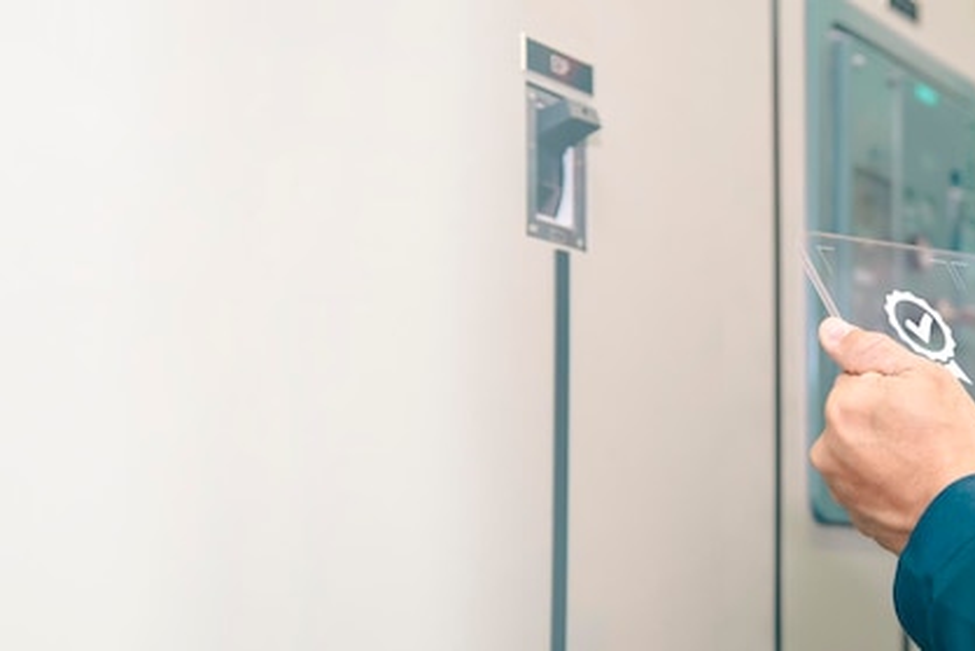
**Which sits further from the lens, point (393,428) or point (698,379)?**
point (698,379)

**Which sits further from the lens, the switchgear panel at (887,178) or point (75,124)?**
the switchgear panel at (887,178)

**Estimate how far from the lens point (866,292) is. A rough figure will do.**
2.4 m

